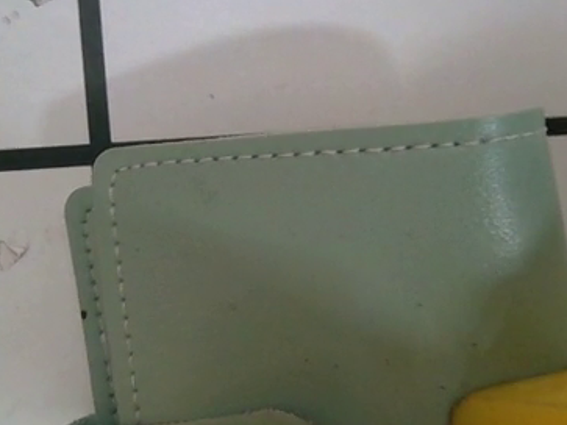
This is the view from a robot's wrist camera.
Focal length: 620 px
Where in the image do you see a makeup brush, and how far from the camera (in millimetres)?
I can't tell, because I don't see any makeup brush.

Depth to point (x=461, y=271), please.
The camera is 86 mm from point (x=461, y=271).

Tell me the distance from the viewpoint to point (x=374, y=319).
It's about 88 mm away.

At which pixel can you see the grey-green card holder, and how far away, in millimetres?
(x=328, y=291), 88 mm

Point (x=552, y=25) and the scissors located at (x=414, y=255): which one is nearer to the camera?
No scissors in view, so I can't say.

